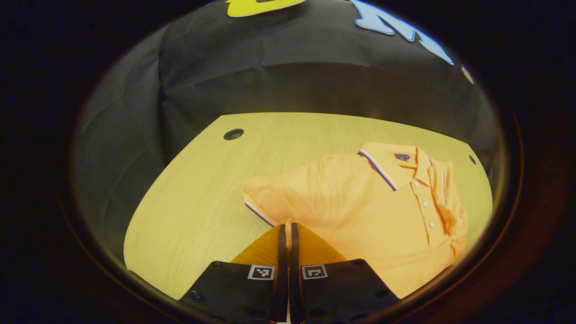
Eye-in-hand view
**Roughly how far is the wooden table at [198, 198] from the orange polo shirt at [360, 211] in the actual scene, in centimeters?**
about 17.1 centimeters

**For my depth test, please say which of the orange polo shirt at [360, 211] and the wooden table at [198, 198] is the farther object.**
the wooden table

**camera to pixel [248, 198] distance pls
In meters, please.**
about 0.128 meters

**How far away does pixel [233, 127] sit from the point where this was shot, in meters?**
about 0.252 meters

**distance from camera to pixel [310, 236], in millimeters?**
about 100 millimeters

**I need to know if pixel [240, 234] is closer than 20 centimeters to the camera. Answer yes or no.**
yes

